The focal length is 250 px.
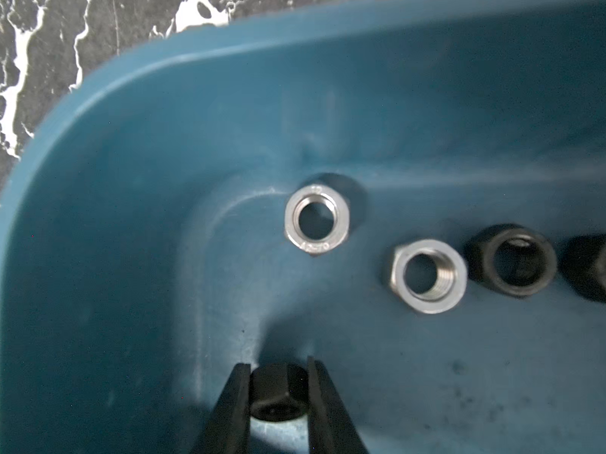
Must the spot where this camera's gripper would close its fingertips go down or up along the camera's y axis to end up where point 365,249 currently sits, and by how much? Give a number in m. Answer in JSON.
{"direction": "up", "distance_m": 0.043}

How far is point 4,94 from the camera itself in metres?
0.122

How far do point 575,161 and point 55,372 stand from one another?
164 mm

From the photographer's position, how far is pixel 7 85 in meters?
0.122

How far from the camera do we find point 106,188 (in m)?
0.061

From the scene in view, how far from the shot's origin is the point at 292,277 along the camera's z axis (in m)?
0.104

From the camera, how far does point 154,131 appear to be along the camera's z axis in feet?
0.193

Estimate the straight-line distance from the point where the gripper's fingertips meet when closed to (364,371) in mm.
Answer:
33

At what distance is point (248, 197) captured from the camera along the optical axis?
104mm

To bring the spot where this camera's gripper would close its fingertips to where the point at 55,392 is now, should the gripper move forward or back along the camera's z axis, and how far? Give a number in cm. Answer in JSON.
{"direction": "back", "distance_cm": 3.8}

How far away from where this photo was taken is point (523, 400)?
98mm

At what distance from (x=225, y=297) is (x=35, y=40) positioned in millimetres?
162

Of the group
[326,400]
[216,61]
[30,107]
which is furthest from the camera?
[30,107]

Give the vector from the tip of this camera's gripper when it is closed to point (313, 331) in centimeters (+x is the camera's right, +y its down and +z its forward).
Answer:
(1.2, -1.2, 0.9)

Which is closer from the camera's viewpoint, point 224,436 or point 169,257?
point 224,436

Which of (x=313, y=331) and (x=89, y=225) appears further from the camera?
(x=313, y=331)

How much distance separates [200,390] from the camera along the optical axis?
0.339 ft

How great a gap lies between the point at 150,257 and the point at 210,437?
0.182 ft

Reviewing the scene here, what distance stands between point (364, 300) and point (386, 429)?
0.046 m

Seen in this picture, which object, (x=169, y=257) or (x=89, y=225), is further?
(x=169, y=257)

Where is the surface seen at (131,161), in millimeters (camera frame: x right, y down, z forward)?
(-44, -16, 62)

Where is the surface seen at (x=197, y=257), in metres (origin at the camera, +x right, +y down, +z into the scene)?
(-0.045, 0.012, 0.104)

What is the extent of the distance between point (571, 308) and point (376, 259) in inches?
2.63

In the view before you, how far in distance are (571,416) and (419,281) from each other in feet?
0.214

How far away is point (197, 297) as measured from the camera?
0.104 meters

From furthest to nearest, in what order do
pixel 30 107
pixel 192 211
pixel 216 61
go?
pixel 30 107 → pixel 192 211 → pixel 216 61

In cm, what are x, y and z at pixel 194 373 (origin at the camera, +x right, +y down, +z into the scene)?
(-4.6, 5.8, 10.3)
